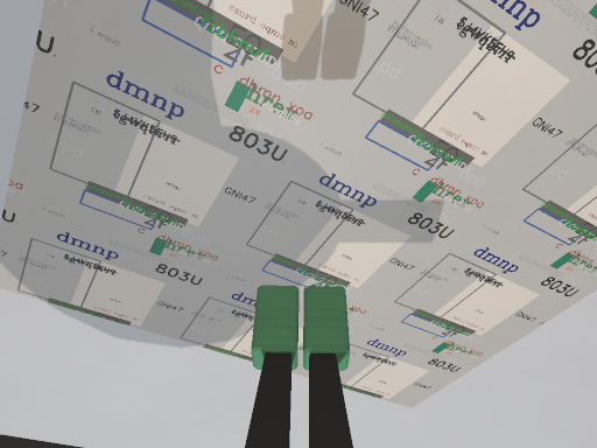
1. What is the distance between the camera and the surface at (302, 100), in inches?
5.0 in
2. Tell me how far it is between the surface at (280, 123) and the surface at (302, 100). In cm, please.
0.9 cm
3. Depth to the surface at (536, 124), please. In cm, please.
13.3 cm
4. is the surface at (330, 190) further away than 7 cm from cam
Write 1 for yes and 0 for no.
1
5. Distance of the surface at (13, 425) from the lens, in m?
0.259 m
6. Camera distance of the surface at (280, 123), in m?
0.132 m
